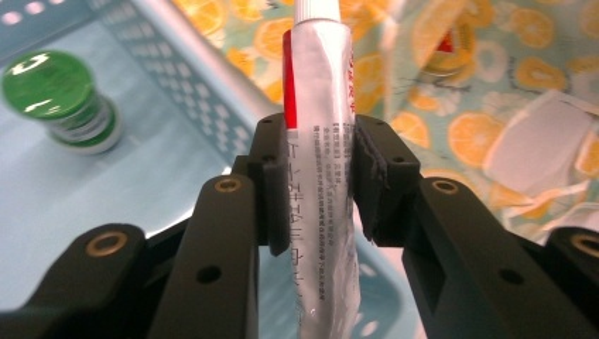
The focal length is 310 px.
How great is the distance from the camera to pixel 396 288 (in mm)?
128

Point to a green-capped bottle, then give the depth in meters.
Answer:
(61,95), 0.153 meters

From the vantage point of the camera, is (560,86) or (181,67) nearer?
(181,67)

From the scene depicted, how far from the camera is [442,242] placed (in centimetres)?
6.3

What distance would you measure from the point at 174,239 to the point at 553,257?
83 millimetres

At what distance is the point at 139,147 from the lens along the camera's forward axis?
0.205 m

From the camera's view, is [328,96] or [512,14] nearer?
[328,96]

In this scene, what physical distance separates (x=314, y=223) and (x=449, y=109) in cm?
22.4

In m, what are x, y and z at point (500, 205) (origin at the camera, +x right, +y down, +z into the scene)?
(0.162, 0.029, 0.245)

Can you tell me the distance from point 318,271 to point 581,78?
0.352 m

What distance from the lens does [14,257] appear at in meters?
0.177

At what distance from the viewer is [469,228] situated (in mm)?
64

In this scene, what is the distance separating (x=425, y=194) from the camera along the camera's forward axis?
7.5 cm

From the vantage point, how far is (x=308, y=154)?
85 mm

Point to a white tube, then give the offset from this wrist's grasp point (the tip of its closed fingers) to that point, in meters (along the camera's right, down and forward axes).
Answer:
(321,106), offset (0.001, -0.012, -0.024)

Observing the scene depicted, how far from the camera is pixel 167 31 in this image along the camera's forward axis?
0.145 m

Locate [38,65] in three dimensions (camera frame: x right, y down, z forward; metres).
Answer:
(-0.132, -0.053, 0.154)

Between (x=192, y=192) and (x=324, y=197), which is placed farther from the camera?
(x=192, y=192)

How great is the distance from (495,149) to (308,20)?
24.1cm
